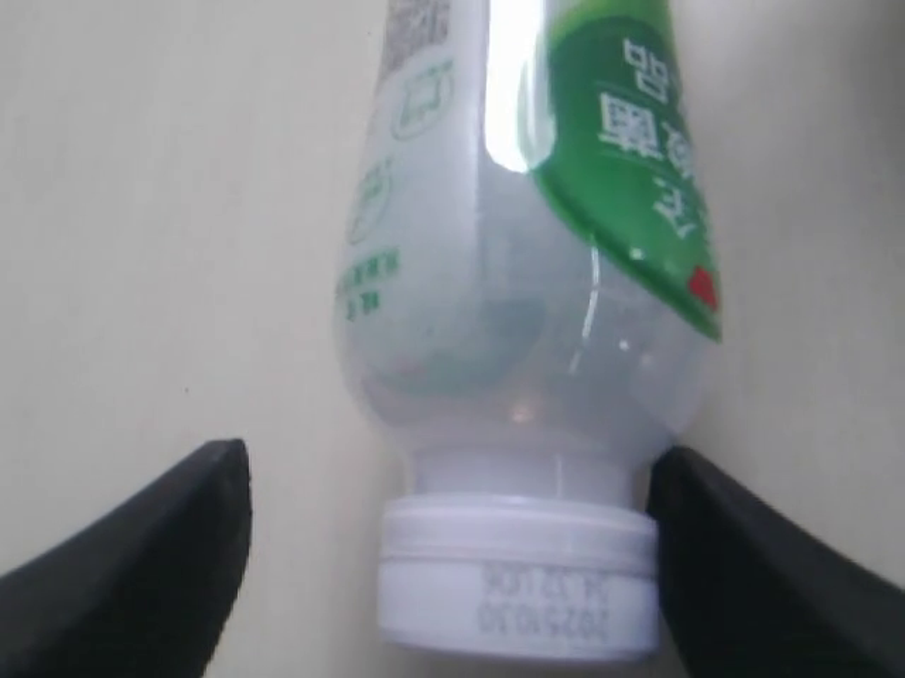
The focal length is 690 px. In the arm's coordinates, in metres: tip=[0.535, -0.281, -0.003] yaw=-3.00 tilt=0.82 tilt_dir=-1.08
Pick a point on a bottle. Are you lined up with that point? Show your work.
Bottle: pixel (467, 325)
Where the gripper would land, going straight down: (459, 492)
Error right in the image ~ 0.013 m
Error up in the image ~ 0.016 m
Image right, in the arm's axes = (cos(yaw), sin(yaw)) = (cos(-3.00), sin(-3.00)) = (-0.990, -0.141)
Image up, in the arm's axes = (-sin(yaw), cos(yaw)) = (0.141, -0.990)
Move = error right * image right + error up * image up = 0.013 * (-0.990, -0.141) + 0.016 * (0.141, -0.990) = (-0.011, -0.018) m
Target = tip + move = (0.535, -0.281) + (-0.011, -0.018) = (0.524, -0.299) m
Length of the move = sqrt((-0.011)**2 + (-0.018)**2) = 0.021 m
Lined up (within 0.02 m)? 0.021 >= 0.02, so no
